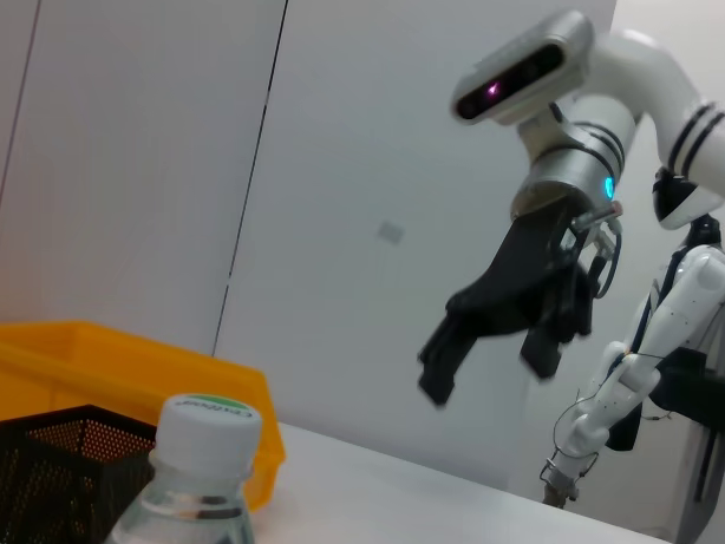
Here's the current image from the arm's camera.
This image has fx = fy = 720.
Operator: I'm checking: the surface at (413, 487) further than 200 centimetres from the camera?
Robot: No
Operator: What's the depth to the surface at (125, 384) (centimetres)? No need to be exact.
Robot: The depth is 47 centimetres.
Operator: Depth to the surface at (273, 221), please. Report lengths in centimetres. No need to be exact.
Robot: About 93 centimetres from the camera.
